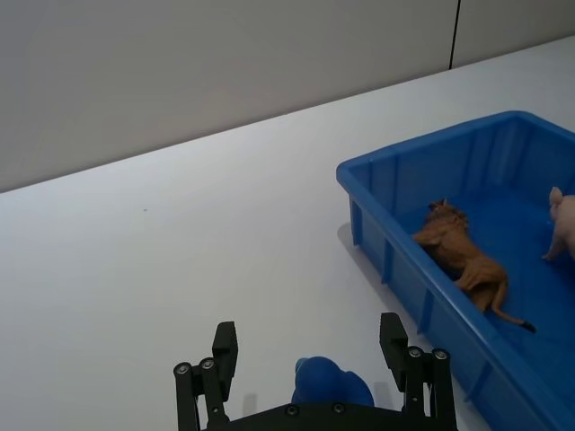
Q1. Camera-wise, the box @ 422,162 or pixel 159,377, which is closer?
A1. Pixel 159,377

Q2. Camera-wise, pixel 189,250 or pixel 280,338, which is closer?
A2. Pixel 280,338

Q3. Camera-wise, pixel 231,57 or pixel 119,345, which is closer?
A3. Pixel 119,345

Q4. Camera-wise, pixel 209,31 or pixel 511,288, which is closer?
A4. Pixel 511,288

